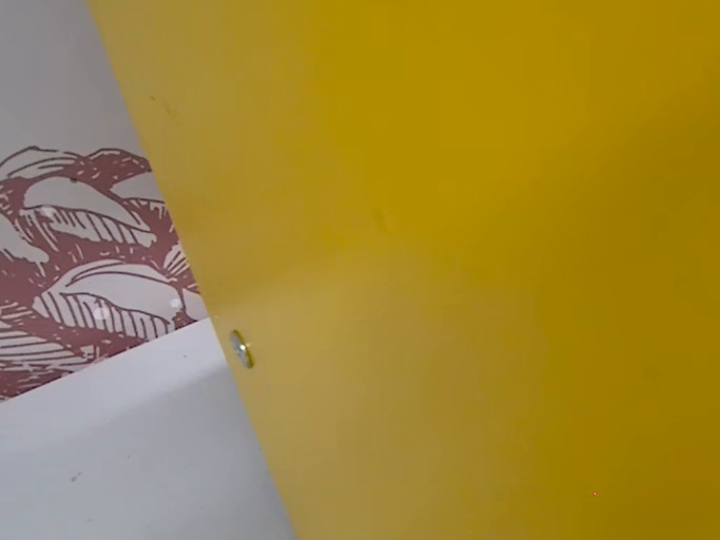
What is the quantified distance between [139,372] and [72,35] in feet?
0.552

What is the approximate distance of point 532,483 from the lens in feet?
0.261

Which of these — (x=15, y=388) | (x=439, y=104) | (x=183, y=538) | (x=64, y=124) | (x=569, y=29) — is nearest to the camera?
(x=569, y=29)

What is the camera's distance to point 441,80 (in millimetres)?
67

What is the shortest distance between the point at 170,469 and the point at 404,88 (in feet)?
1.154

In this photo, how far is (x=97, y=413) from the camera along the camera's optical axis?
443mm

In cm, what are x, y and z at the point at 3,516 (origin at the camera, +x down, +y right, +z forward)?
(10.9, -15.4, 39.7)

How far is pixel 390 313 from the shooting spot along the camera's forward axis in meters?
0.102

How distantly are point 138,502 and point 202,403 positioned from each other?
0.209 feet

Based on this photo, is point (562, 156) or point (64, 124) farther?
point (64, 124)

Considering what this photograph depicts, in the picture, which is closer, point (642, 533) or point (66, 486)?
point (642, 533)

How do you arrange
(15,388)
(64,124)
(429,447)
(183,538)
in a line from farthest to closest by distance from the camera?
(15,388)
(64,124)
(183,538)
(429,447)

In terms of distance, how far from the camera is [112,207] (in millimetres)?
475

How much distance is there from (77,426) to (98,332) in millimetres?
71

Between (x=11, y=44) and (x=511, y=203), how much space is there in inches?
16.39

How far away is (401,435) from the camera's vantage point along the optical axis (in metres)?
0.119

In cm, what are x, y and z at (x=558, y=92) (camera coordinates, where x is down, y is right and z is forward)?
(-1.2, 1.5, 5.2)

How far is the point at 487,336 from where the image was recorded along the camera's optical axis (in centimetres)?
7.7

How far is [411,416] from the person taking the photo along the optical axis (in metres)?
0.111

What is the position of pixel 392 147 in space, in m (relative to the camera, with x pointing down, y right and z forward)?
(-0.012, 0.004, 0.082)

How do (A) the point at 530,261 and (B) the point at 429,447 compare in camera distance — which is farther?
(B) the point at 429,447

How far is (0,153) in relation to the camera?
17.55 inches

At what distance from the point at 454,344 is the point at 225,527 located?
0.298 meters
